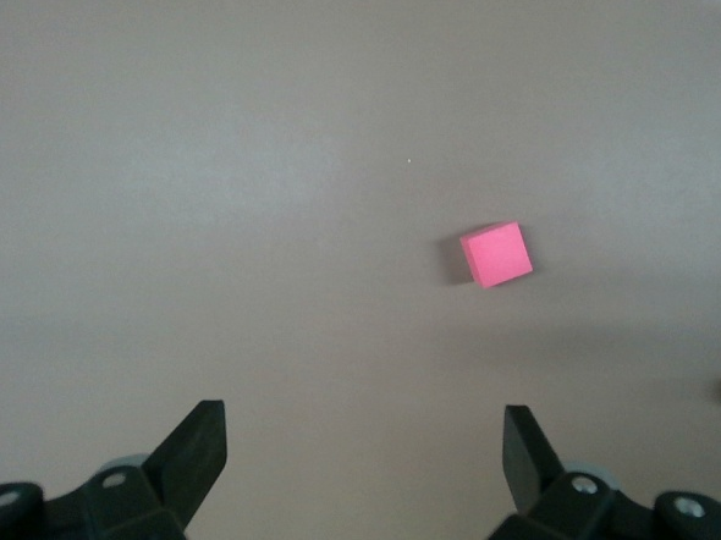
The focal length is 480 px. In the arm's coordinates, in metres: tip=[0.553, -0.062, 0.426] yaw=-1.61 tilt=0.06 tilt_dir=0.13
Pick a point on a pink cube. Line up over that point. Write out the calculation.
Pink cube: at (495, 249)
Where the gripper would land: (391, 290)
Offset right in the image: about 0.119 m
Offset up in the image: about 0.050 m
Image right, in the arm's axes = (cos(yaw), sin(yaw)) = (cos(-1.61), sin(-1.61)) = (-0.039, -0.999)
Image up, in the arm's axes = (-sin(yaw), cos(yaw)) = (0.999, -0.039)
Move = offset right * image right + offset up * image up = 0.119 * (-0.039, -0.999) + 0.050 * (0.999, -0.039) = (0.045, -0.121) m
New position = tip + move = (0.553, -0.062) + (0.045, -0.121) = (0.598, -0.183) m
Distance to move = sqrt(0.045^2 + (-0.121)^2) = 0.129 m
Lined up before the move (within 0.02 m)? 0.129 >= 0.02, so no
